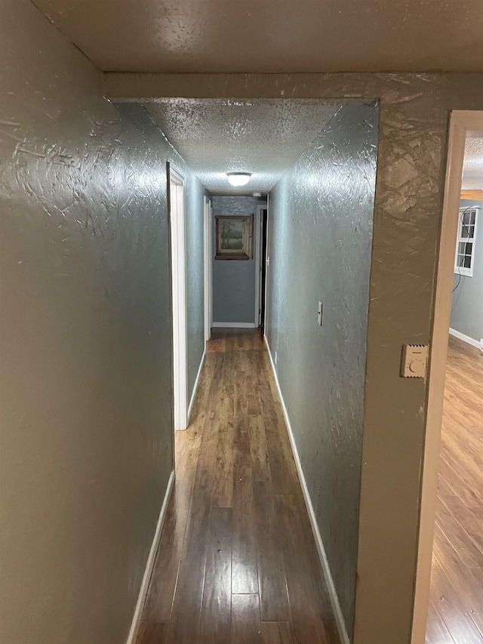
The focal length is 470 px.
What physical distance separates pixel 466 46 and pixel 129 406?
4.98ft

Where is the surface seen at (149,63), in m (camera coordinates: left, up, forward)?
(0.26, 0.73, 1.31)

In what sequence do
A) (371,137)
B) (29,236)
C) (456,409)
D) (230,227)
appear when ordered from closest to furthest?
(29,236)
(371,137)
(456,409)
(230,227)

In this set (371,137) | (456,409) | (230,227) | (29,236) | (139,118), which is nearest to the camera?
(29,236)

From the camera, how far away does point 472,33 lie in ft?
3.58

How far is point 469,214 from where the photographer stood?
6672 mm

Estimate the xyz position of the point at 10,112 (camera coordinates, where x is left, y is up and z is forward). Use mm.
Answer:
(413, 376, 833)

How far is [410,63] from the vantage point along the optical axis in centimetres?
129

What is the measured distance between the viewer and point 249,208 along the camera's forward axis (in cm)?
716

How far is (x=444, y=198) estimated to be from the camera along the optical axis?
1.43 meters

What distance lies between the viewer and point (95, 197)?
1292mm

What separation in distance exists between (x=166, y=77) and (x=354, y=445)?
137cm

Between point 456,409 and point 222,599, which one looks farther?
point 456,409

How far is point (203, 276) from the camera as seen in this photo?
5.62 m

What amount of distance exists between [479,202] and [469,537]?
5.22m

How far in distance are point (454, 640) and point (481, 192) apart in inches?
178

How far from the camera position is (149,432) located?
7.06 feet

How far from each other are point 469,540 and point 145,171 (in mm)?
2409

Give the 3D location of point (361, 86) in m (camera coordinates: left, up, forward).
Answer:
(-0.36, 0.70, 1.38)

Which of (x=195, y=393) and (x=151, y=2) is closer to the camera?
(x=151, y=2)

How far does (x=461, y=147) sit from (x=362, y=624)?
64.3 inches

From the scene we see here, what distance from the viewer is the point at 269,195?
6.04m

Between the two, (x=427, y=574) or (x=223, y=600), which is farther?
(x=223, y=600)
